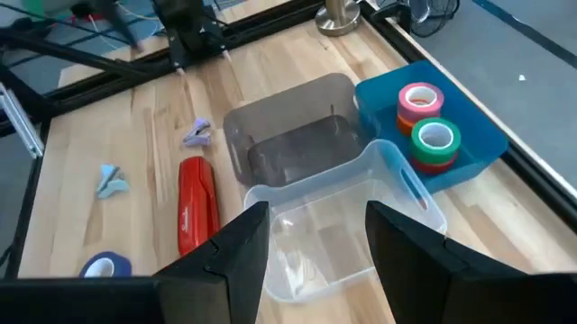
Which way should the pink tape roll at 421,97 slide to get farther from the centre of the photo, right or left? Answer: right
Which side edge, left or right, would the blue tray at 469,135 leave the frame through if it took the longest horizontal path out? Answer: left
